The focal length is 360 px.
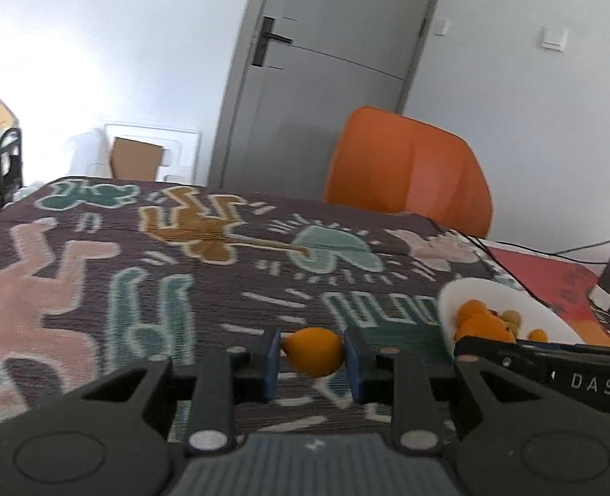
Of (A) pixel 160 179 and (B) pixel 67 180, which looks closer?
(B) pixel 67 180

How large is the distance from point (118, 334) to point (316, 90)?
1.593m

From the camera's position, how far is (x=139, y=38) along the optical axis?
1263mm

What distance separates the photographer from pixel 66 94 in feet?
4.202

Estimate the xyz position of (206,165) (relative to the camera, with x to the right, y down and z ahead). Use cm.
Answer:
(-47.0, -39.3, 163.7)

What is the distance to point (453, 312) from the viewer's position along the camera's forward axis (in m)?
0.322

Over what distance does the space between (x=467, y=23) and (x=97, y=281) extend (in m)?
1.669

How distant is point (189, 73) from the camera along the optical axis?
140.9cm

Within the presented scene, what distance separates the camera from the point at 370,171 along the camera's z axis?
30.78 inches

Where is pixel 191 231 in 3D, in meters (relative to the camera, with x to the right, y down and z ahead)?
(-0.122, -0.018, 0.371)

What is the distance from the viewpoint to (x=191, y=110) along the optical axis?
1.497 metres

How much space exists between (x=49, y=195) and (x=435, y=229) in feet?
1.915

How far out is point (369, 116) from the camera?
77.1 cm

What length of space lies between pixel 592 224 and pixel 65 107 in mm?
2075

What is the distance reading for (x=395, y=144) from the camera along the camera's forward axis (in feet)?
2.666

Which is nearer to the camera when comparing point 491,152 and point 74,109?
point 491,152

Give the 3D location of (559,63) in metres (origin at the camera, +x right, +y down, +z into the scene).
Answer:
(0.819, -0.599, 0.831)

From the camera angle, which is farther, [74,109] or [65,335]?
[74,109]

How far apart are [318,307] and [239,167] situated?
1.470 m

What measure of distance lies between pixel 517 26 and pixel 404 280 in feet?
4.067

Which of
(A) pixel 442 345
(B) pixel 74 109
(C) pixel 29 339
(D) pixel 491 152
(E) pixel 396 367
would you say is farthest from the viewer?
(B) pixel 74 109

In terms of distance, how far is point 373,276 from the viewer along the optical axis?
1.298 ft

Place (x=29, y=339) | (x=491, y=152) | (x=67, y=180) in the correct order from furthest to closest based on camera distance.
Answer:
1. (x=491, y=152)
2. (x=67, y=180)
3. (x=29, y=339)
